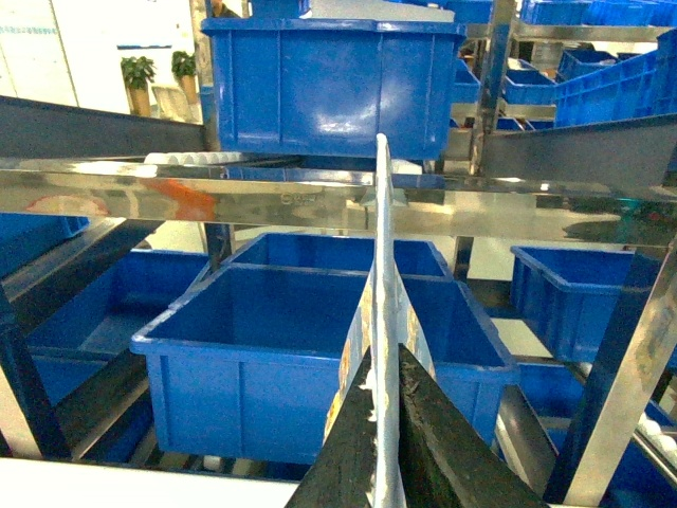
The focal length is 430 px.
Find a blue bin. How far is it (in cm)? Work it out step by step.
Position in the image: (311, 87)
Opposite edges: (215, 83), (451, 92)
Span in the image = sqrt((451 - 215)^2 + (92 - 83)^2) = 236 px
Physical span: about 33.0 cm
Distance = focal length * physical span / span in the image = 430 * 33.0 / 236 = 60.1 cm
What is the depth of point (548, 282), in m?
0.91
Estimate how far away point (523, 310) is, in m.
1.06
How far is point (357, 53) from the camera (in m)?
0.56
